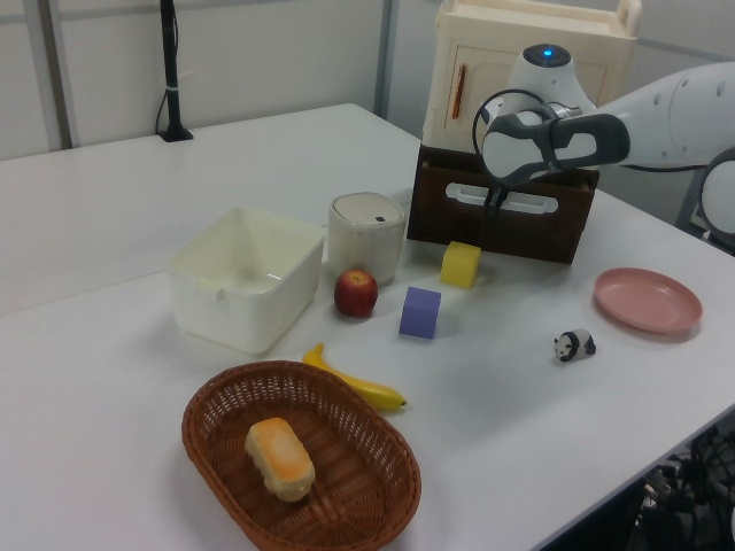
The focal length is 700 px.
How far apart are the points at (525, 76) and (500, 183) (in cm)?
22.2
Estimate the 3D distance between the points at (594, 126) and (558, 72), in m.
0.192
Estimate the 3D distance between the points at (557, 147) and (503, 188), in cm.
30.4
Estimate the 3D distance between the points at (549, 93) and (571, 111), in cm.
4.6
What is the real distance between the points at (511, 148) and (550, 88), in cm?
12.2
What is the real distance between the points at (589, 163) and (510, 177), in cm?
14.5
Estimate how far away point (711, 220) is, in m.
0.672
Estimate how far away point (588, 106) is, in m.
0.990
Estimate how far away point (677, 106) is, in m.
0.756
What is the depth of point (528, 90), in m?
1.014
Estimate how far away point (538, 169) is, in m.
0.932
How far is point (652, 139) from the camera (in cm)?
79.2
